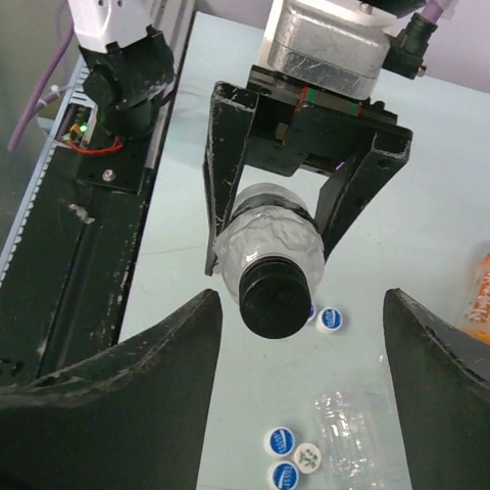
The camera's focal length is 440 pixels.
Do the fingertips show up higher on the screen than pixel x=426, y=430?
Yes.

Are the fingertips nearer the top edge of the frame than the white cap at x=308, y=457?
Yes.

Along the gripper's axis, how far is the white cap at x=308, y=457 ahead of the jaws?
I'd say 3.7 cm.

